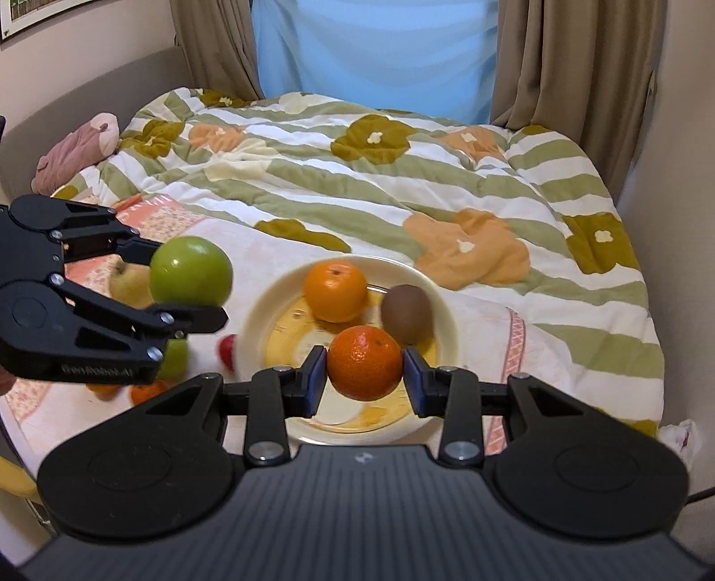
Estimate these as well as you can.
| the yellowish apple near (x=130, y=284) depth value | 303 millimeters |
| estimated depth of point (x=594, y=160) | 1026 millimeters |
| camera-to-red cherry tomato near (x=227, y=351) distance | 287 millimeters |
